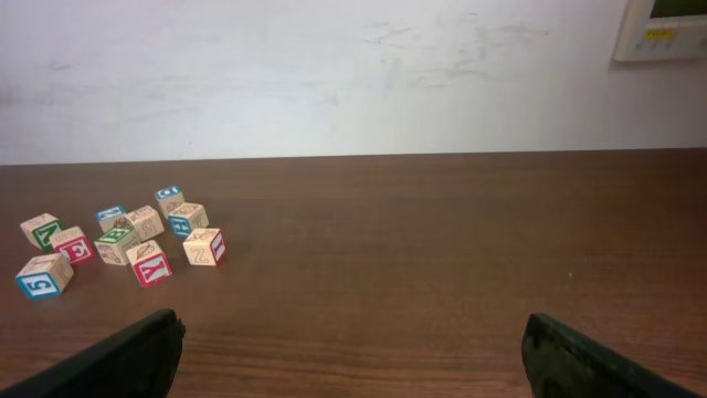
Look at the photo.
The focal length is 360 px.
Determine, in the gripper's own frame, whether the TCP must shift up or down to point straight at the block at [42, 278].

down

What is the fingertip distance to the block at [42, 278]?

40.3 cm

